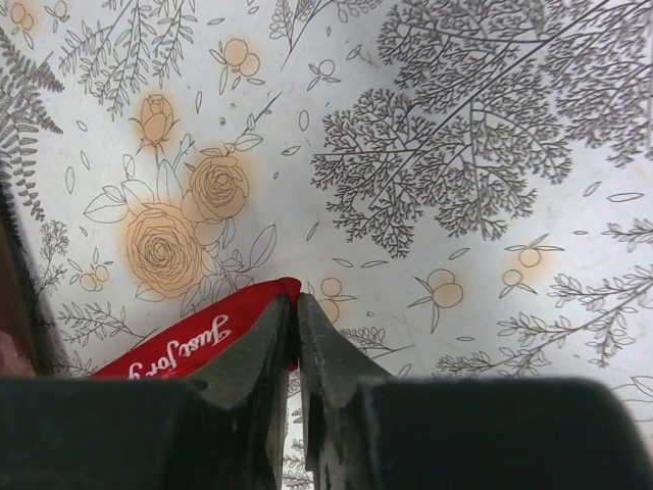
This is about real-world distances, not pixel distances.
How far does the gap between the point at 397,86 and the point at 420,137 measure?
19 millimetres

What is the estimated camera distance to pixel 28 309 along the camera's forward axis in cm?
22.1

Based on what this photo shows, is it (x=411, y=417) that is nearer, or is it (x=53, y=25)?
(x=411, y=417)

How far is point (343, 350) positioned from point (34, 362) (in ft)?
0.602

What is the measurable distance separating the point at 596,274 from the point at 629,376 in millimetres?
37

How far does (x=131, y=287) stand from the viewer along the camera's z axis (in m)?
0.200

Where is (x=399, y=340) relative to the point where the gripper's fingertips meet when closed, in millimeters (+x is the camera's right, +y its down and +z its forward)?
(39, 17, 24)

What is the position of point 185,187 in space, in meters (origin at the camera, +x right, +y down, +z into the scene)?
(-0.060, -0.024, 0.183)

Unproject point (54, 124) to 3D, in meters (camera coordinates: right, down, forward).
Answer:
(-0.125, -0.056, 0.193)

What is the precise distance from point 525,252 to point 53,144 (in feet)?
0.672

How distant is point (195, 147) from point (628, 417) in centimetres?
17.2

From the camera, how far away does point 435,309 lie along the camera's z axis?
16.6cm

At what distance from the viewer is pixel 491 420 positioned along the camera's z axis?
3.2cm

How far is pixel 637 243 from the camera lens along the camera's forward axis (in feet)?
0.479

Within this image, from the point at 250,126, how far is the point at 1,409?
0.152m

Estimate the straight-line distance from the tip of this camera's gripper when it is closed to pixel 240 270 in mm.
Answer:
44

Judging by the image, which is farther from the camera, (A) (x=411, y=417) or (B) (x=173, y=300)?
(B) (x=173, y=300)

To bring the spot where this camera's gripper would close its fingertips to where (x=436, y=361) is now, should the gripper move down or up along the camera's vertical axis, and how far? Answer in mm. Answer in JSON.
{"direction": "down", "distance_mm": 25}

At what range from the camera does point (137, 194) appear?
19.0cm

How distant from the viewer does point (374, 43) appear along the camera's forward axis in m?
0.153

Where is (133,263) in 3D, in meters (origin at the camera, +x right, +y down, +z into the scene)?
(-0.089, 0.009, 0.197)

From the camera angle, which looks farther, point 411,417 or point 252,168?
point 252,168

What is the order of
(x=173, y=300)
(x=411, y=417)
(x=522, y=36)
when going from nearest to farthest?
(x=411, y=417) → (x=522, y=36) → (x=173, y=300)

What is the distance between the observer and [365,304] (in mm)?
173

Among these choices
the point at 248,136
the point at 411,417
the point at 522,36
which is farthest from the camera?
the point at 248,136

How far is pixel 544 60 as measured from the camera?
0.467ft

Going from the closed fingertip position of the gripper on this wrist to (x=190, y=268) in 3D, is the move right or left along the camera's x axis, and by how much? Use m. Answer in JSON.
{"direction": "left", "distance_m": 0.049}
